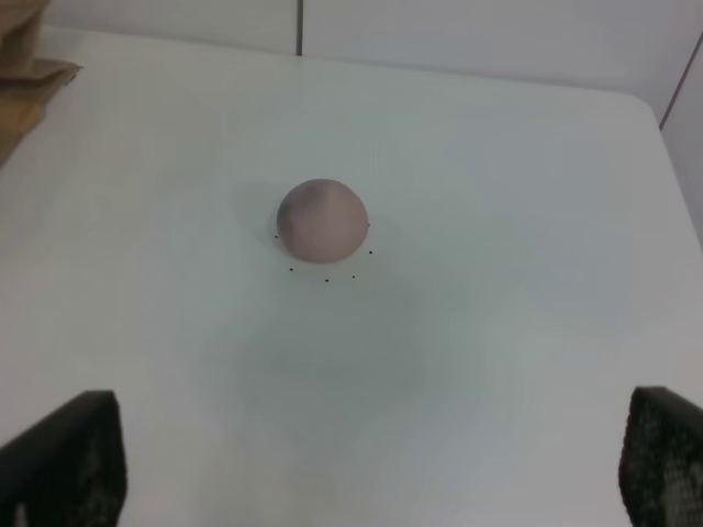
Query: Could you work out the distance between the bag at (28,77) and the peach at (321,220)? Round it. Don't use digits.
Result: Thirteen inches.
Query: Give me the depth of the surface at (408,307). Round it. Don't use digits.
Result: Nineteen inches.
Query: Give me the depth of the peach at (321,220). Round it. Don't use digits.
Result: Nineteen inches.
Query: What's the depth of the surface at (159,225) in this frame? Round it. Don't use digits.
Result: Twenty-one inches.
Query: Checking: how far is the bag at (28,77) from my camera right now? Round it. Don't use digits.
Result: Twenty-four inches.
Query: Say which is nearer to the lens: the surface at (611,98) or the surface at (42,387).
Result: The surface at (42,387).
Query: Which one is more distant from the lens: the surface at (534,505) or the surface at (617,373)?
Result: The surface at (617,373).
